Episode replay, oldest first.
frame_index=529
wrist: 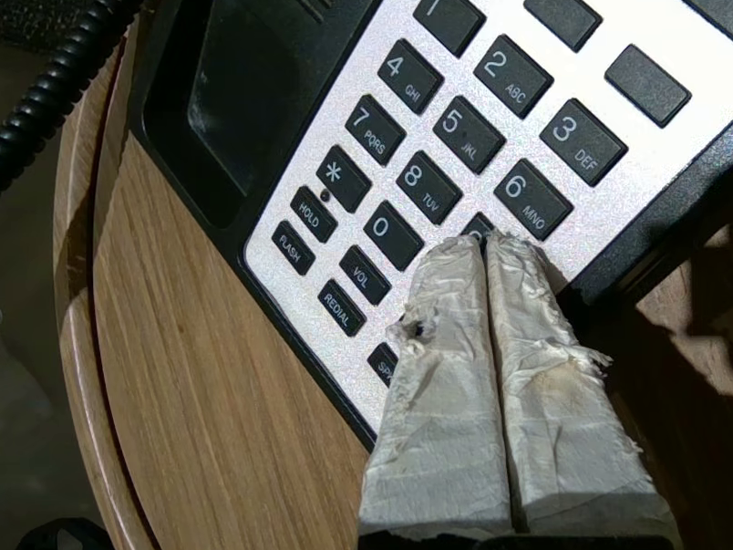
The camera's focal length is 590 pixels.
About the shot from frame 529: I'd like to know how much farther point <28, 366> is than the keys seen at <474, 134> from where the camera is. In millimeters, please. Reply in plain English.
The camera's distance to point <28, 366> is greater than its distance to the keys seen at <474, 134> by 347 mm.

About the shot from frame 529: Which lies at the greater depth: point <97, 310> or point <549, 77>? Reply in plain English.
Ranking point <97, 310> and point <549, 77> by depth, the farther comes out as point <97, 310>.

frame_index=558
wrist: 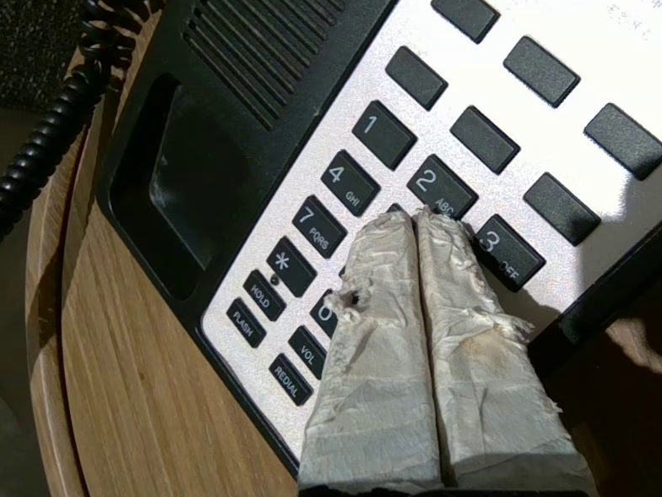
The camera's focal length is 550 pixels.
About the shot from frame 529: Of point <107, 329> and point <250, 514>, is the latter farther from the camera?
no

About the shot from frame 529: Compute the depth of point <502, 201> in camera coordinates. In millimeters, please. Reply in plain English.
From the lens, point <502, 201> is about 120 mm away.

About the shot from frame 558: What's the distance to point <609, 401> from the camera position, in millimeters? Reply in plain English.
Point <609, 401> sits 144 mm from the camera.

